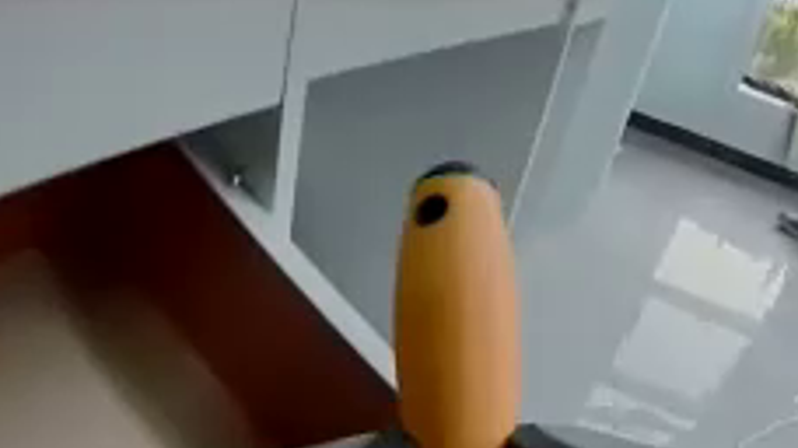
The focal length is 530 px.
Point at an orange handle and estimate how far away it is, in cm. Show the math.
Location: (456, 330)
Edges: (400, 403), (519, 397)
Apparent span = √((519 - 400)² + (403 - 397)²) = 119 px
Actual span ≈ 2.4 cm
Distance from the camera = focal length × actual span / apparent span = 530 × 2.4 / 119 = 10.7 cm
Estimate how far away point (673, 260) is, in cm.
160.6
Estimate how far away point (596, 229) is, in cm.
167.1
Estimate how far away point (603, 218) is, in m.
1.758
